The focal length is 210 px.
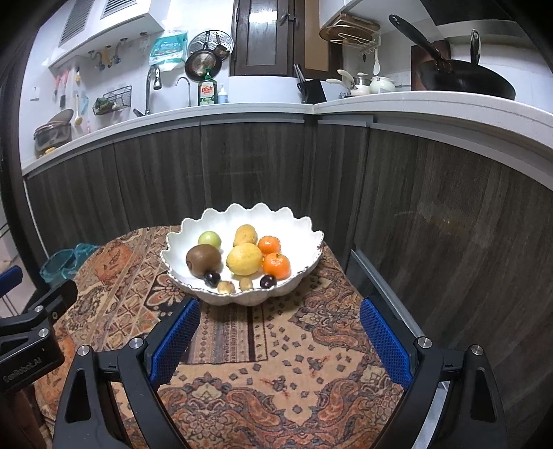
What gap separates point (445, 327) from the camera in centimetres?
24.0

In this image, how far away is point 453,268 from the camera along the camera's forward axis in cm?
23.6

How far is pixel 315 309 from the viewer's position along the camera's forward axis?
0.304 metres

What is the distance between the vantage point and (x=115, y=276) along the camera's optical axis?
1.104 feet

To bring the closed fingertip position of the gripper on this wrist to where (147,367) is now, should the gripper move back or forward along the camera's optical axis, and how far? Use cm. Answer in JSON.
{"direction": "back", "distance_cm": 7.4}

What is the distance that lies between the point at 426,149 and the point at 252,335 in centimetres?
38.9

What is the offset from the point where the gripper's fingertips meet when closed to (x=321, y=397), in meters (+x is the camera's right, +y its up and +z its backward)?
(0.046, -0.141, -0.055)

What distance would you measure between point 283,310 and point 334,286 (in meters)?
0.101

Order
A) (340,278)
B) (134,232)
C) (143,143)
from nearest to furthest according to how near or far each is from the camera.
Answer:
(340,278)
(134,232)
(143,143)

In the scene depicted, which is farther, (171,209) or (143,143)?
(171,209)

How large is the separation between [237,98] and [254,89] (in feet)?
0.388

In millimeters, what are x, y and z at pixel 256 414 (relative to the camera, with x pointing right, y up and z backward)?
(-24, -187, -167)

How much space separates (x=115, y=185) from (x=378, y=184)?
0.974 meters

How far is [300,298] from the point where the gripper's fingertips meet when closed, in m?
0.207

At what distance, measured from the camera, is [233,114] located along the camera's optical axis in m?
0.676

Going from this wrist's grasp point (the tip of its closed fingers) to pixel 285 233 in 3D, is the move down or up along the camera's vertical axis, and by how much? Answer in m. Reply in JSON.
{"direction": "up", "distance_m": 0.046}

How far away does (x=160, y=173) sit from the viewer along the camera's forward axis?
0.730 meters

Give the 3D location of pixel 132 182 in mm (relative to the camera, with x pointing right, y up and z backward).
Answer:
(-618, 230, -717)

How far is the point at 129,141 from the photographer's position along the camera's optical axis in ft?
2.071

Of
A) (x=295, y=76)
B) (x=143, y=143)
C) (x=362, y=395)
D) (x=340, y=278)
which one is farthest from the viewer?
(x=295, y=76)

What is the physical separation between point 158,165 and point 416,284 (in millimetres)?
903

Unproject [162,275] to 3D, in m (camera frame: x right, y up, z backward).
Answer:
(-0.224, -0.072, -0.359)

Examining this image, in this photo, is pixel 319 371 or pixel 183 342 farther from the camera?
pixel 319 371

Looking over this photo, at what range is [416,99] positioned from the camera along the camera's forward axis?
23.3 centimetres

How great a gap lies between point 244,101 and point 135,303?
3.995 feet

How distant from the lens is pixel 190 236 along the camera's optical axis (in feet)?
1.352

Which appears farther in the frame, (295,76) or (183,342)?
(295,76)
